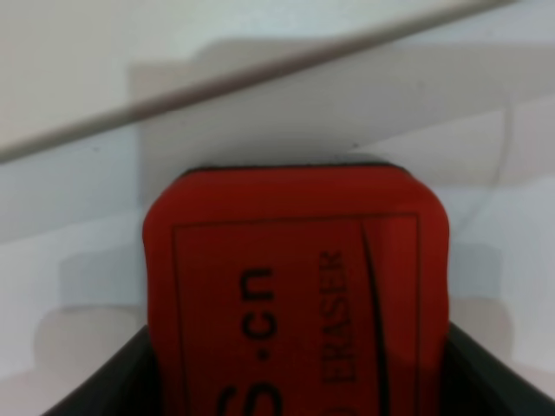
Please report the distance between the lens and the eraser at (295, 294). Report lengths in millimetres. A rough figure will do.
=> Approx. 91 millimetres
Estimate the camera's range to pixel (290, 230). Report lengths in millimetres. A rough figure will do.
=> Approx. 89 millimetres
Report the depth value at pixel (100, 129). Report lengths in millimetres. A rough figure will do.
=> Approx. 103 millimetres
Quick one: pixel (35, 377) nearer the lens than pixel (262, 252)? Reply YES or NO.
=> NO
